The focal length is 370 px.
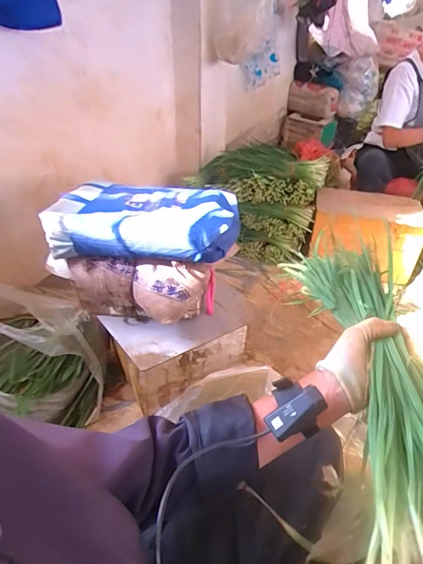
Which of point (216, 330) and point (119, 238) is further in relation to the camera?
point (216, 330)

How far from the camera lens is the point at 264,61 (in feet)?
8.054

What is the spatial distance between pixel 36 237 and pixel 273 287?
38.91 inches

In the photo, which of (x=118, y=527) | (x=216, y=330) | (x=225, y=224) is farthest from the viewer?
(x=216, y=330)

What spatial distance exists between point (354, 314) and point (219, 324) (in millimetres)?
595

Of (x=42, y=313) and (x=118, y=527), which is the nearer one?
(x=118, y=527)

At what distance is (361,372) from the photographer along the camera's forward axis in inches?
16.76

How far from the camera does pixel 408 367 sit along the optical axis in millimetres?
406

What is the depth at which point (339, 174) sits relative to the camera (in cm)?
240.6

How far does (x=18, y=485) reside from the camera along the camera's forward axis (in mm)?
256

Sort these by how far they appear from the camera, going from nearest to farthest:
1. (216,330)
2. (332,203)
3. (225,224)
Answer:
(225,224)
(216,330)
(332,203)

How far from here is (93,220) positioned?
918mm

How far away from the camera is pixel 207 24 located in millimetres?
1906

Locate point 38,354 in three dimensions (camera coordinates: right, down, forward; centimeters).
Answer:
(-48.6, 21.6, 110.6)

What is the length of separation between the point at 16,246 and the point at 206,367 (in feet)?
2.823

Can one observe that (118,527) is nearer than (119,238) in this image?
Yes

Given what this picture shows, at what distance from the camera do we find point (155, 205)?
101.2 cm

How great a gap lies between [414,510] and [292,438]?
154 millimetres

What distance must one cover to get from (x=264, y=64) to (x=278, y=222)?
120.2cm

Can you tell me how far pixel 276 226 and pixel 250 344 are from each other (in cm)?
68.8

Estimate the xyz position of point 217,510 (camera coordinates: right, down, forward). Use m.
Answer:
(0.007, 0.294, 0.443)

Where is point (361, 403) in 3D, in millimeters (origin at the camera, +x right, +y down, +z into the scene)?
(183, 148, 419)

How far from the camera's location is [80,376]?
1.103m
